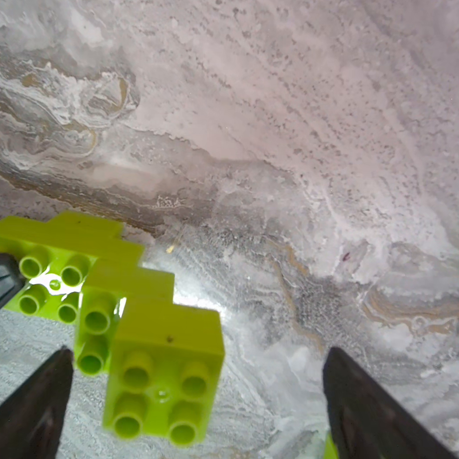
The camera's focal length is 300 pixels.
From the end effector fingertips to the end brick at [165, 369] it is 0.016 meters.
